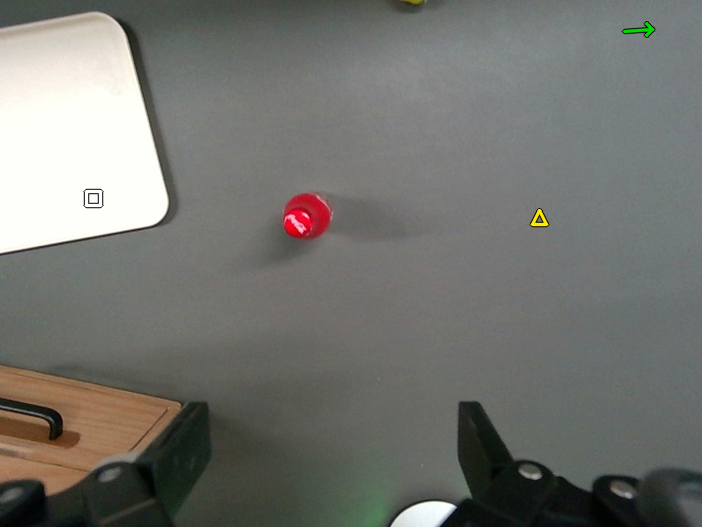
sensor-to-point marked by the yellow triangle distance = 23.0 in
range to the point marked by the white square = 22.6 in
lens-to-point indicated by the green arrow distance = 20.9 in
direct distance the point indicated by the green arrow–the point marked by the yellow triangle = 10.6 in
